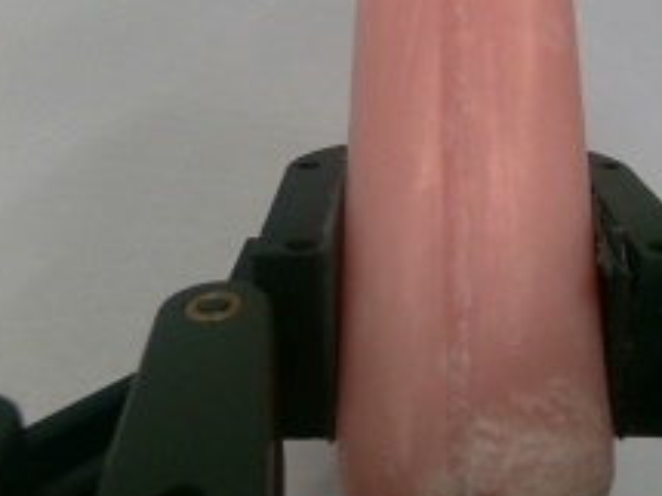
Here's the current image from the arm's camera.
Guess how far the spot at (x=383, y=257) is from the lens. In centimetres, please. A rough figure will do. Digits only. 8
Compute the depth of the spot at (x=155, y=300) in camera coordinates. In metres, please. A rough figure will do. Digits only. 0.14
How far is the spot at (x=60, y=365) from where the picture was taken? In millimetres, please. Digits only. 141
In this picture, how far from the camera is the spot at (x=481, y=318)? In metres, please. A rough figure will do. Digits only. 0.08
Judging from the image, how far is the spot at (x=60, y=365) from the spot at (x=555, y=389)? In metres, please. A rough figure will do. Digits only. 0.10
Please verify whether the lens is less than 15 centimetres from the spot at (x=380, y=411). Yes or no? Yes.
